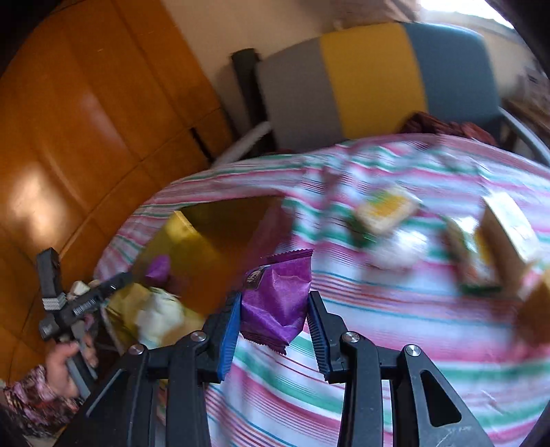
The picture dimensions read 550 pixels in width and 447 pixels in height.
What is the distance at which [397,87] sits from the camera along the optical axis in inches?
21.57

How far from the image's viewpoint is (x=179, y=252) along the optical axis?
39.7 centimetres

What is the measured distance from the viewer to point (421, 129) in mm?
415

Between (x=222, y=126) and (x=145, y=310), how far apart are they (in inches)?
55.34

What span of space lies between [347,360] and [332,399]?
0.394ft

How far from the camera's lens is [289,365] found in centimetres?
17.2

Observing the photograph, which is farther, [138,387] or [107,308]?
[107,308]

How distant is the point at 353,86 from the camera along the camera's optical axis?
64.5 cm

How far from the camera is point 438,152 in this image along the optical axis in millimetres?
281

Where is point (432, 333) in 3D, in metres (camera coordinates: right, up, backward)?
(0.147, -0.085, -0.140)

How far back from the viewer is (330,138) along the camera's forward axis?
862 millimetres

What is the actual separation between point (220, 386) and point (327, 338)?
17.5 cm

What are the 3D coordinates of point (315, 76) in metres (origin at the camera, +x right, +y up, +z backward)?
(0.181, 0.710, -0.699)

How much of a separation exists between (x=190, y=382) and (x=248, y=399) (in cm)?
15.5

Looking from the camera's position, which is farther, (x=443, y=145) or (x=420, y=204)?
(x=443, y=145)

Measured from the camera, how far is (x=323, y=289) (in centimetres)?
22.0

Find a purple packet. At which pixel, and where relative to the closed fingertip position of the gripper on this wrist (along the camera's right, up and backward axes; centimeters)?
(276, 302), offset (0.1, 0.3, 1.9)

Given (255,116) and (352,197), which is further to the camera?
(255,116)
